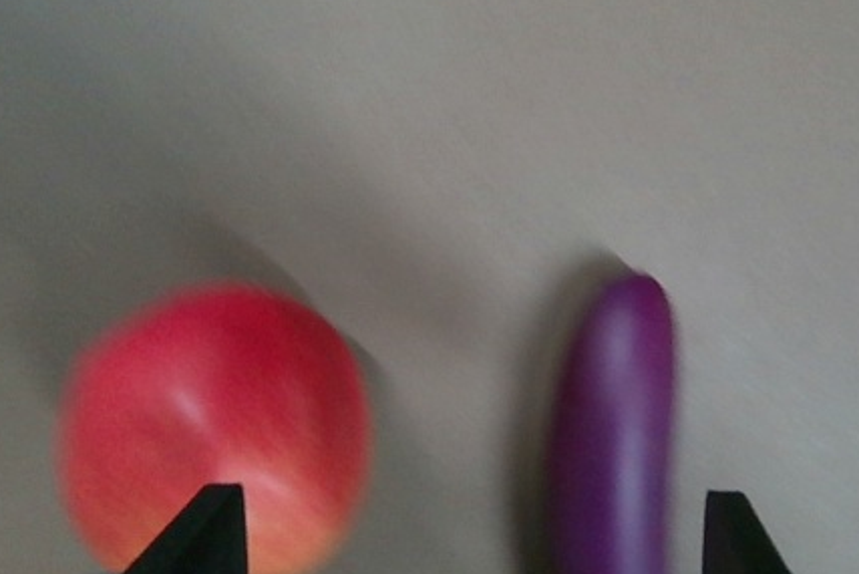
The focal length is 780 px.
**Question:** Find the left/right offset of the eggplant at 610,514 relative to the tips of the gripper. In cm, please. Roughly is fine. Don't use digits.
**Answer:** right by three centimetres

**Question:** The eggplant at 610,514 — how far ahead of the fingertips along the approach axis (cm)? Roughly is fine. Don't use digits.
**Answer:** five centimetres

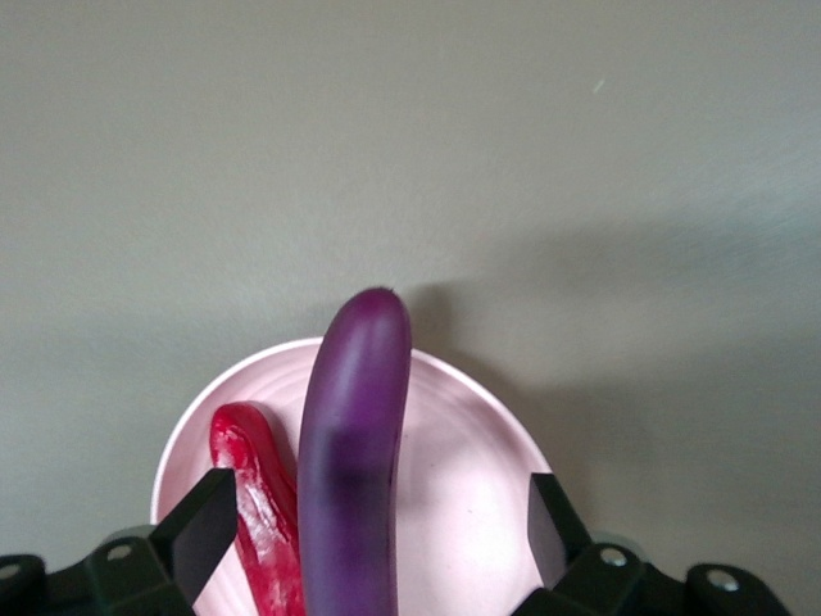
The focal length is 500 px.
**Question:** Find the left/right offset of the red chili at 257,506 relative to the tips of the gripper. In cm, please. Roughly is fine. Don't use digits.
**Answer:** left by six centimetres

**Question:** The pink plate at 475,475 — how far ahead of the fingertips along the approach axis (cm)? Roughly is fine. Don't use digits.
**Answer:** seven centimetres

